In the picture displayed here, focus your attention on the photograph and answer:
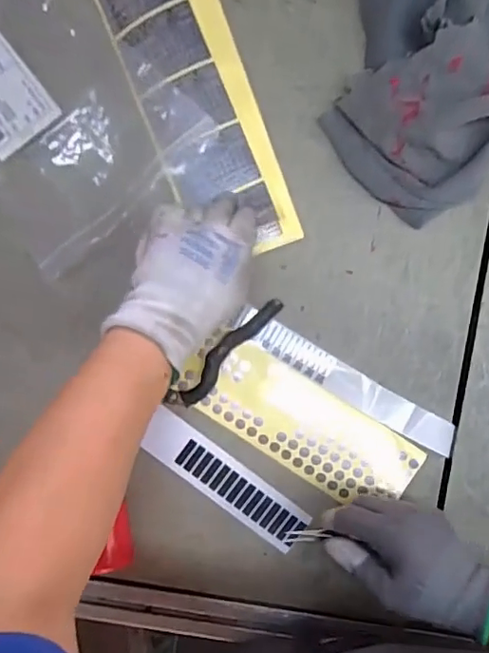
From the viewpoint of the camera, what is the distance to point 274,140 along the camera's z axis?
0.493m

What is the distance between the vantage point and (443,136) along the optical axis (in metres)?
0.440

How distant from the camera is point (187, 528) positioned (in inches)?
19.79

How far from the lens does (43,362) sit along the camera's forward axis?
0.525m

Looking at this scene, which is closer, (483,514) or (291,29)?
(483,514)

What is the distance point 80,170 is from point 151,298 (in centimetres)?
15.5

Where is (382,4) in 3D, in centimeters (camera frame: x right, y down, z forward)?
(11.6, -26.1, 46.0)

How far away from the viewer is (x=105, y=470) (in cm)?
32.1

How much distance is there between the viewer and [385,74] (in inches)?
18.10

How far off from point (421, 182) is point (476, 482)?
27.4cm

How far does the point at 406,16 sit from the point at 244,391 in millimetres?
342

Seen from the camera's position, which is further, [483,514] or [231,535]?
[231,535]

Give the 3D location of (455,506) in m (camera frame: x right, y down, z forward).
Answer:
(0.197, 0.168, 0.459)

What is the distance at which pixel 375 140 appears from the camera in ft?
1.540

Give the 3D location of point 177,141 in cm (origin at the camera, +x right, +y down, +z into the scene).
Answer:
(-5.6, -15.8, 49.6)

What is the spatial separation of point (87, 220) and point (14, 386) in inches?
6.79

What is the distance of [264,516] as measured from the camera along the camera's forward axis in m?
0.486

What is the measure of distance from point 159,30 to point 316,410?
36.0 centimetres

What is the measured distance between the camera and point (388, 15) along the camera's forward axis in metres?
0.458

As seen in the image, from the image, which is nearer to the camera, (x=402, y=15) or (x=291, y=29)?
(x=402, y=15)

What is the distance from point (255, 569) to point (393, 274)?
12.30 inches
